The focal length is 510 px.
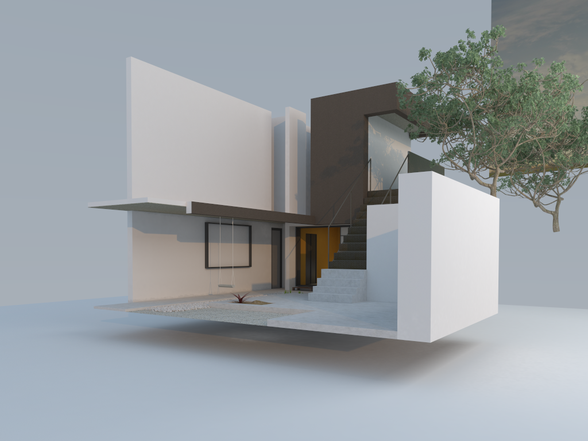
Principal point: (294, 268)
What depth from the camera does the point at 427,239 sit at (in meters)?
6.99

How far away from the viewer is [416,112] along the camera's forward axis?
13.5m

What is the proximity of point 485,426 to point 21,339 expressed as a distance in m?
9.64

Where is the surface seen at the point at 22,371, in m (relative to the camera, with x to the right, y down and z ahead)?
(-4.28, 1.63, 7.98)

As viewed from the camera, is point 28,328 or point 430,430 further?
point 28,328

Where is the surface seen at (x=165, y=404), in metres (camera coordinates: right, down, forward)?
(-1.59, 1.68, 6.26)

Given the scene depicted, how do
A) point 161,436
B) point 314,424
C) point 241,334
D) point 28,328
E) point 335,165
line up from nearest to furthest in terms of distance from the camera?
point 161,436 → point 314,424 → point 241,334 → point 28,328 → point 335,165

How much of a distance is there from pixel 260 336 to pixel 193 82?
7136mm

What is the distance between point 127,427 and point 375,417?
2.74 metres

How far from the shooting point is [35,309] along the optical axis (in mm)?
16685

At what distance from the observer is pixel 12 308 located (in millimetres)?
17197

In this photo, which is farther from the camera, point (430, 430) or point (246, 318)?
point (246, 318)

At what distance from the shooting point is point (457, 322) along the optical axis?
26.5ft

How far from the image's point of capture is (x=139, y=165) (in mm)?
12182

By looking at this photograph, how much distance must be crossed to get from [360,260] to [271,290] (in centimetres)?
445

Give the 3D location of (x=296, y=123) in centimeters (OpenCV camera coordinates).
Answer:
(6, -465, 1630)

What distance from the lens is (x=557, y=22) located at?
21990 millimetres

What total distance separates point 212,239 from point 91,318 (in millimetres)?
4168

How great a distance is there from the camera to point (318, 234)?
17.6m

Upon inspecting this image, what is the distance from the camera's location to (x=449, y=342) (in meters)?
10.7

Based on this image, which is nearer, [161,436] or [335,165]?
[161,436]

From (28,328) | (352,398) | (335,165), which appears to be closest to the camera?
(352,398)

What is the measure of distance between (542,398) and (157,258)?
9245 mm
